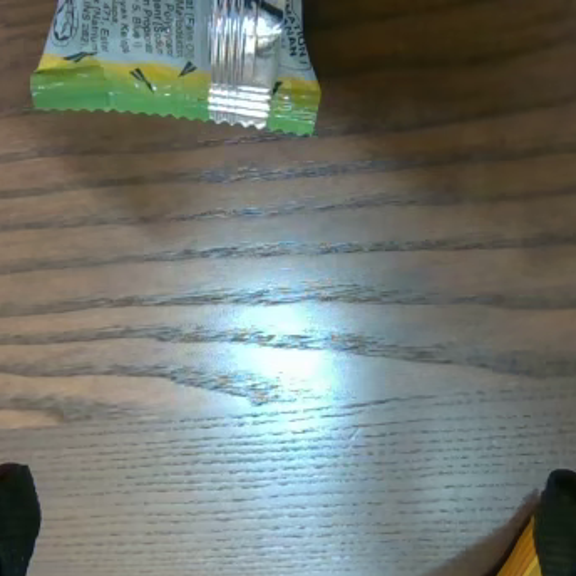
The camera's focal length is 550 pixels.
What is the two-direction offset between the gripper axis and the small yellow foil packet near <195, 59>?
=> left: 0.02 meters, then up: 0.07 meters
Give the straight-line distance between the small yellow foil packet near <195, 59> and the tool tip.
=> ~0.08 meters
